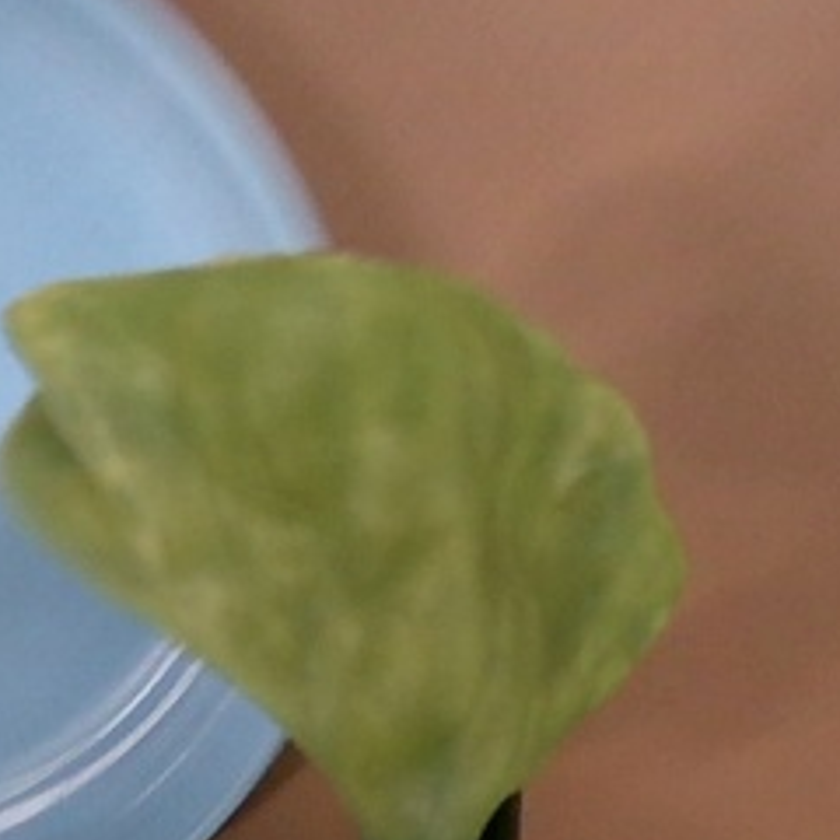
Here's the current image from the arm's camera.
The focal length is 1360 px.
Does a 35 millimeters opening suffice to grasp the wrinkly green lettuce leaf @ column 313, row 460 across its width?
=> no
